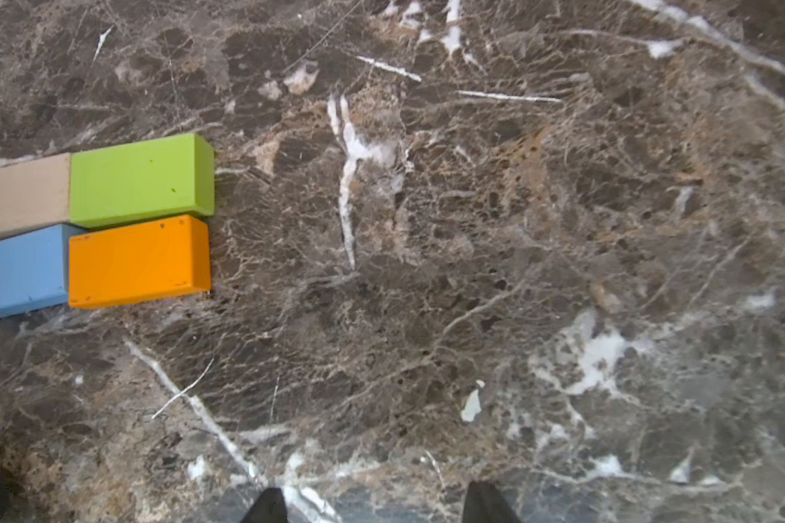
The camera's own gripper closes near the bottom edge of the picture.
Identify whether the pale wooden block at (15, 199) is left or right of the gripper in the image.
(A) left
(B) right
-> A
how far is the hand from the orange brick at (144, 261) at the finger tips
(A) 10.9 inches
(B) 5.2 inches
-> B
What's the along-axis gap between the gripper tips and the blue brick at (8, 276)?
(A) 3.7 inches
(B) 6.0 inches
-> A
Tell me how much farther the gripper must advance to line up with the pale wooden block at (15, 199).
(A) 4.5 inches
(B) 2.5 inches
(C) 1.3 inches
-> A
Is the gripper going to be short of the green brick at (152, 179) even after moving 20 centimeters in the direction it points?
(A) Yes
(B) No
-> B
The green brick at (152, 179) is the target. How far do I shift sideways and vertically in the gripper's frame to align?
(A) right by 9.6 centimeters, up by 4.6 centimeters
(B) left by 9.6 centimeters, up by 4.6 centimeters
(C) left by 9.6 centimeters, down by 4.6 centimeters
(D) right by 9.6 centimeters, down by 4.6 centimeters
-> B
